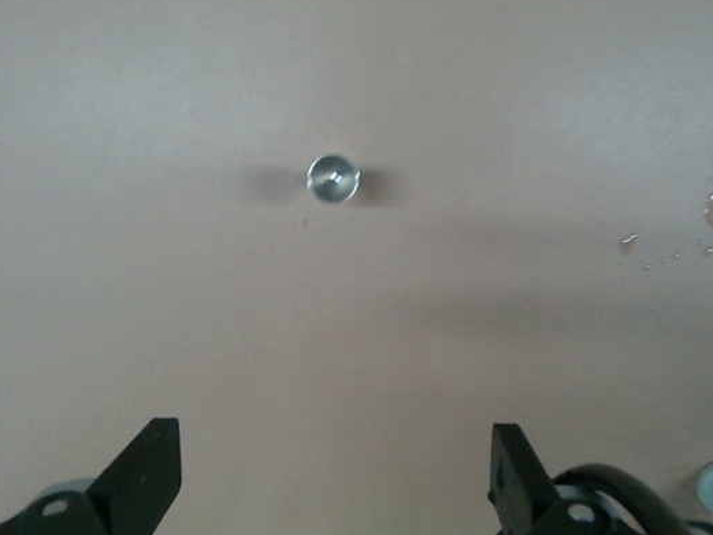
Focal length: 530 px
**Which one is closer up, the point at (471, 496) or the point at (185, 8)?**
point at (185, 8)

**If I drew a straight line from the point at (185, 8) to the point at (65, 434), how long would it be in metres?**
0.537

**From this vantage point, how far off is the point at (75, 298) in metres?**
0.644

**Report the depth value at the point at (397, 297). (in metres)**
0.652

